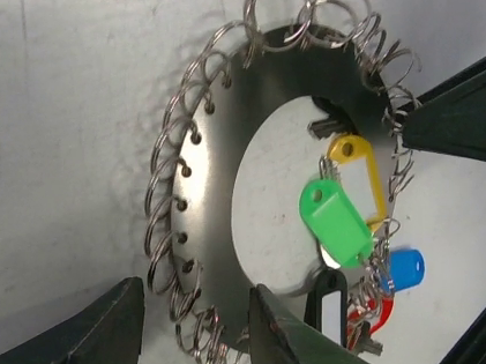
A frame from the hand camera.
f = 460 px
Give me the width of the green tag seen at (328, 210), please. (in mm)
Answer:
23 mm
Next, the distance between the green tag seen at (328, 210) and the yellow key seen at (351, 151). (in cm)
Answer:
3.1 cm
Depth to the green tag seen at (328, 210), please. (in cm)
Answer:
20.4 cm
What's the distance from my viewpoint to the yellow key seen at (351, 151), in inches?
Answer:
8.2 in
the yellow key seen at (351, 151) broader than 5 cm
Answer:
No
